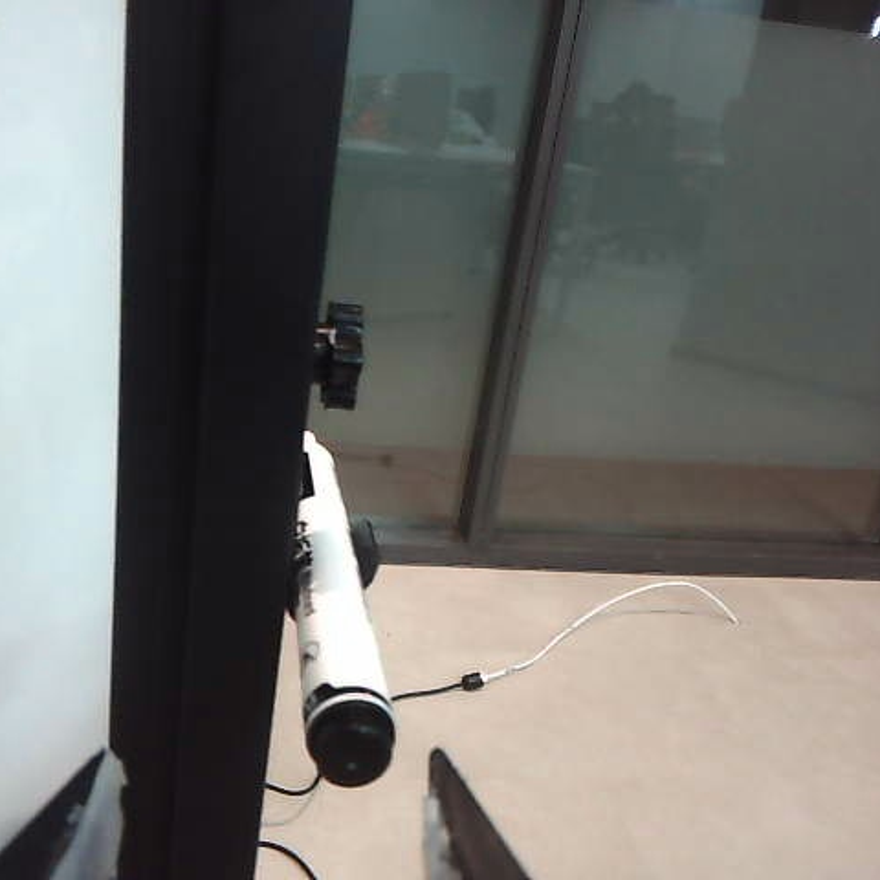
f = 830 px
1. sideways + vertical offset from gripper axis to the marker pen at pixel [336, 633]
0.5 cm to the right; 2.9 cm down
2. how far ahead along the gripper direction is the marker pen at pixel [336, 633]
5.0 cm
